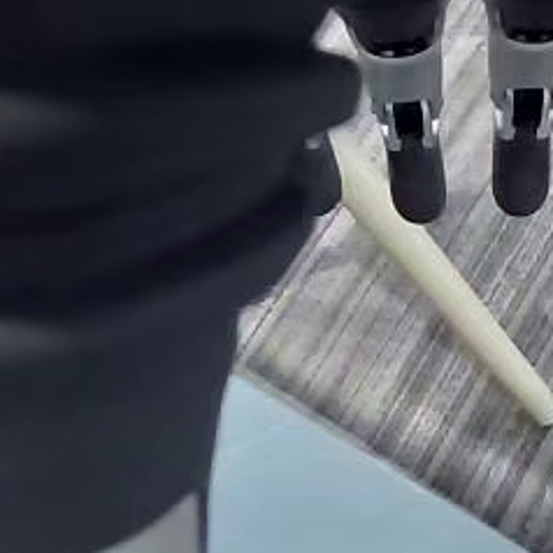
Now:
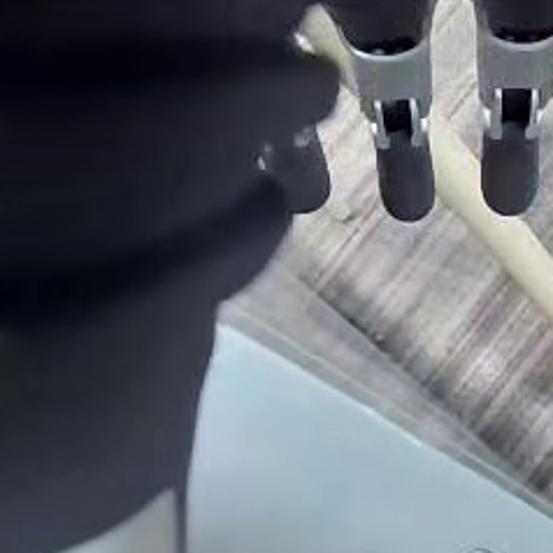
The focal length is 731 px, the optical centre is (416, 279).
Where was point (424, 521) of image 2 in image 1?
out of view
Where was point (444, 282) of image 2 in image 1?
[369, 350]
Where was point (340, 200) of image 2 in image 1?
hidden
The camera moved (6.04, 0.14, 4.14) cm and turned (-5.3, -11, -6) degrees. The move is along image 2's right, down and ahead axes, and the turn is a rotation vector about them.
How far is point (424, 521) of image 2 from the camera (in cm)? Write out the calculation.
Match in image 1: out of view, so can't triangulate
Depth by eye ≈ 33.9 cm
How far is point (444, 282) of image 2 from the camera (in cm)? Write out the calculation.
Match in image 1: (369, 350)
Lens distortion: small
Without the rotation = (369, 350) rotated by (5.3, 11, 6) degrees = (506, 284)
Shift in x = 506 − 444 = 62 px
Pixels from centre = 506 − 416 = 90 px
Depth = (focal length × move right − pixels from centre × move ahead) / shift = (731 × 6.04 − 90 × 4.14) / 62 = (4415.24 − 372.6) / 62 = 4042.64 / 62 = 65.2 cm
